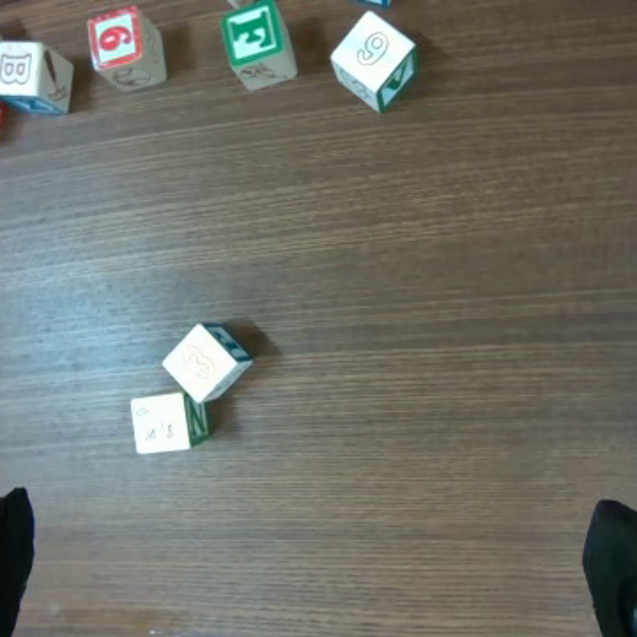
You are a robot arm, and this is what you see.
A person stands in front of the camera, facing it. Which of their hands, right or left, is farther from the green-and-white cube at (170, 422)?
Left
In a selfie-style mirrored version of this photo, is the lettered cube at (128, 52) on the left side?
No
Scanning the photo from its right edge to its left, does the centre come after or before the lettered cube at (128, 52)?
Before
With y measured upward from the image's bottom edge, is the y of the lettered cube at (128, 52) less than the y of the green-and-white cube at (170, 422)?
No
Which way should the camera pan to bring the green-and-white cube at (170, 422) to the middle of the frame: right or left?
Left
